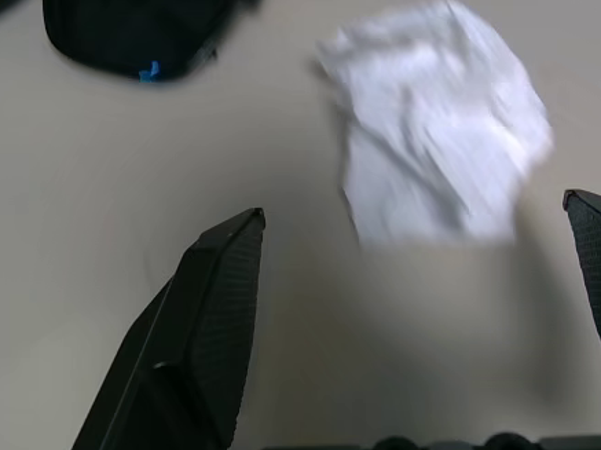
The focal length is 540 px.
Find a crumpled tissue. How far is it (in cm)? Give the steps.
Position in the image: (442, 123)
Edges: (345, 145), (543, 106)
Size in pixels = √((543 - 345)² + (145 - 106)²) = 202 px
Physical size ≈ 6.0 cm
Distance = focal length × physical size / size in pixels = 540 × 6.0 / 202 = 16.0 cm
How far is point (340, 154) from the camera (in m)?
0.15
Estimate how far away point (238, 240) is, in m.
0.11
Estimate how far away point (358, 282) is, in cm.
13.3
